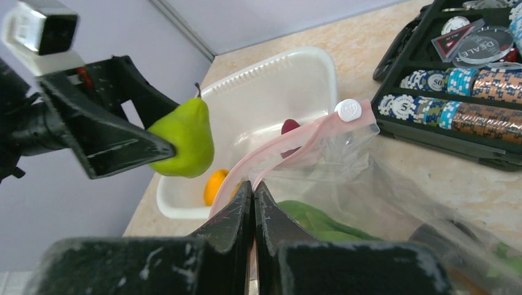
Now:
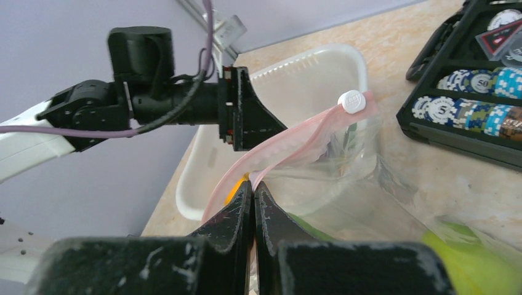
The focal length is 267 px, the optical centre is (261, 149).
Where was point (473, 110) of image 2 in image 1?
[429, 106]
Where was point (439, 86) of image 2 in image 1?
[402, 85]
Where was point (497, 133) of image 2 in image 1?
[449, 126]
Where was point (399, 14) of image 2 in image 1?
[366, 18]
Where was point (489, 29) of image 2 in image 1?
[442, 33]
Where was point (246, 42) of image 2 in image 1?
[222, 44]
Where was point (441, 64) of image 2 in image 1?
[402, 65]
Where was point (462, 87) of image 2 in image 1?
[420, 86]
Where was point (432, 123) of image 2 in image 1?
[396, 119]
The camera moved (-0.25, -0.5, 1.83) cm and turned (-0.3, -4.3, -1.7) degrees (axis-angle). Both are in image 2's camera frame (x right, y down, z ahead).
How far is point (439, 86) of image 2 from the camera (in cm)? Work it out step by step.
Match in image 1: (402, 85)
Lens distortion: small
Corrected for the turn = (402, 85) rotated by (0.3, 4.3, 1.7) degrees = (431, 85)
Shift in x = 431 − 439 = -8 px, too small to triangulate
Estimated depth ≈ 38.9 cm
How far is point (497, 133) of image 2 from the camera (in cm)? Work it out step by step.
Match in image 1: (449, 126)
Lens distortion: small
Corrected for the turn = (449, 126) rotated by (0.3, 4.3, 1.7) degrees = (481, 129)
Shift in x = 481 − 497 = -16 px
Pixels from centre = 481 − 261 = 220 px
Depth = (focal length × move right − pixels from centre × move ahead) / shift = (267 × (-0.25) − 220 × 1.83) / (-16) = (-66.75 − 402.6) / (-16) = -469.35 / (-16) = 29.3 cm
